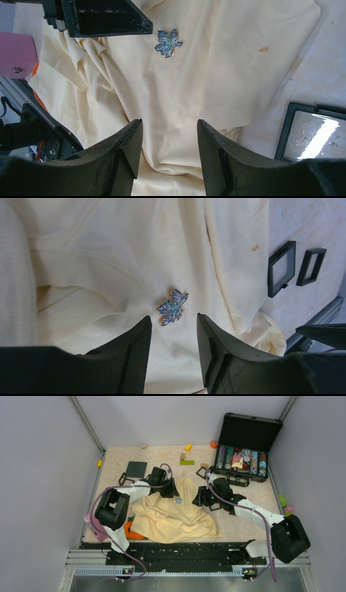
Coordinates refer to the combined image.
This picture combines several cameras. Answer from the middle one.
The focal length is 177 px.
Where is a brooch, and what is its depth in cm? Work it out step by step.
Position in the image: (173, 307)
Edge pixels: (162, 321), (185, 293)
Span in pixels = sqrt((185 - 162)**2 + (321 - 293)**2) = 36 px
Actual span ~ 3.9 cm
Depth = focal length * actual span / span in pixels = 177 * 3.9 / 36 = 19.2 cm
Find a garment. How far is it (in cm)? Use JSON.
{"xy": [102, 259], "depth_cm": 11.9}
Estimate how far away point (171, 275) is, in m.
0.172
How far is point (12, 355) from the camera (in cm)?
3.4
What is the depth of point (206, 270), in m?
0.195
